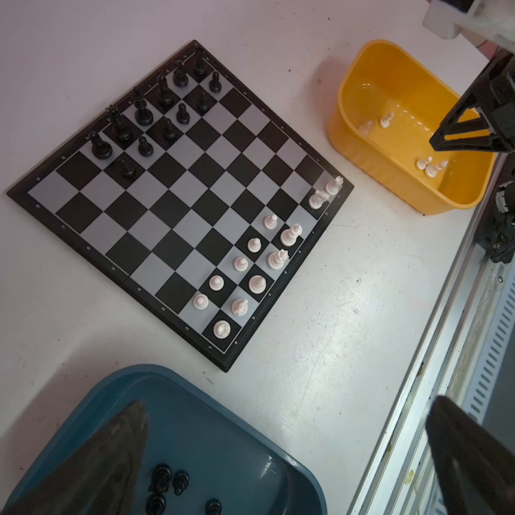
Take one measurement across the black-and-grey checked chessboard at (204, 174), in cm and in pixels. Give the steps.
True size ≈ 27.8 cm
Edges: (116, 283), (263, 103)
Size in the image = √((263 - 116)² + (283 - 103)²) = 232 px
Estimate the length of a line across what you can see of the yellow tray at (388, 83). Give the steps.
True size ≈ 17.2 cm
Edges: (378, 180), (449, 87)
Size in the image = √((449 - 378)² + (180 - 87)²) = 117 px
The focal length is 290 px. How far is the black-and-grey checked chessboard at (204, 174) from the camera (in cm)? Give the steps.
Distance = focal length × true size / size in the image = 290 × 27.8 / 232 = 34.8 cm
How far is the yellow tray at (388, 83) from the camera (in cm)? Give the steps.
Distance = focal length × true size / size in the image = 290 × 17.2 / 117 = 42.6 cm
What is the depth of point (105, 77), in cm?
35.8
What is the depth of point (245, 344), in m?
0.33
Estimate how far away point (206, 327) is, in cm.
31.6
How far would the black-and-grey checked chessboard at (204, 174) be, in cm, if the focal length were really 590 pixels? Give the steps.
Distance = focal length × true size / size in the image = 590 × 27.8 / 232 = 70.7 cm
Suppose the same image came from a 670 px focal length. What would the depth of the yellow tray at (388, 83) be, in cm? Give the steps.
Distance = focal length × true size / size in the image = 670 × 17.2 / 117 = 98.5 cm
